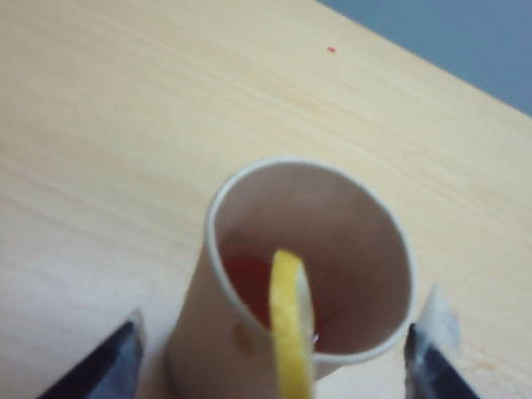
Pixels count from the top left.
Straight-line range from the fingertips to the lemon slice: 0.4 inches.
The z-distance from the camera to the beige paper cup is 7.2 inches.
